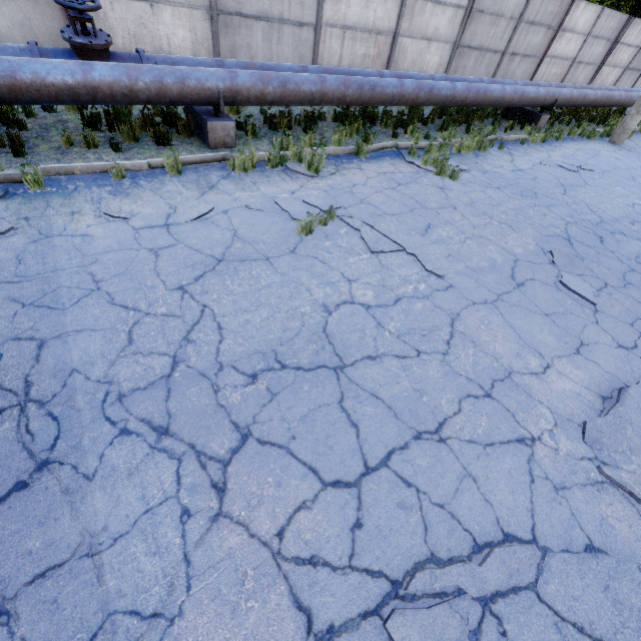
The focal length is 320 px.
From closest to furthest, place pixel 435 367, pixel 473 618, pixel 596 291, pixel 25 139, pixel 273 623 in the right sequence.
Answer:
pixel 273 623
pixel 473 618
pixel 435 367
pixel 596 291
pixel 25 139

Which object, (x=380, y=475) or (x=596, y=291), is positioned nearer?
(x=380, y=475)

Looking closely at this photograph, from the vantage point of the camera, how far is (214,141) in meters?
6.56

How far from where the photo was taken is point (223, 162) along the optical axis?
6262 mm

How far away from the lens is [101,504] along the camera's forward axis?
219 cm

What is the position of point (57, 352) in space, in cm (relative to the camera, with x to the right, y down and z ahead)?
(-241, 29, 294)

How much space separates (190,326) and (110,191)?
10.5 ft

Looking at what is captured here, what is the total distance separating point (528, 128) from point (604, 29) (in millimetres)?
10565

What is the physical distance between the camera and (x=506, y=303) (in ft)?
14.5

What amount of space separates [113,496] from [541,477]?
134 inches

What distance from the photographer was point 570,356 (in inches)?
153

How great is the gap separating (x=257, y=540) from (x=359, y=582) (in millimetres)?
718

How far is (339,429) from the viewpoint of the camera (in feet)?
9.22

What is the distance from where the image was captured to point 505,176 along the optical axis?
8.06 meters

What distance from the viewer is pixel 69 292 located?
11.3 feet

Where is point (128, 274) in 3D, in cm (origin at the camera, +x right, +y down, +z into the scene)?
(-225, -53, 376)

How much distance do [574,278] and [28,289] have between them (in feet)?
24.1

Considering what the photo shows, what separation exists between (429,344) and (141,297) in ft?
10.7

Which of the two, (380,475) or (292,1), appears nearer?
(380,475)

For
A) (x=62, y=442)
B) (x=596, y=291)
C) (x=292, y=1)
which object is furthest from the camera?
(x=292, y=1)

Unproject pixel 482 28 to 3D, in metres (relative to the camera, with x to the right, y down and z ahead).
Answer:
(5.78, -10.43, 11.45)

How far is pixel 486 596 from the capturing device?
2145 millimetres

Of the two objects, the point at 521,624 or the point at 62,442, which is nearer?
the point at 521,624
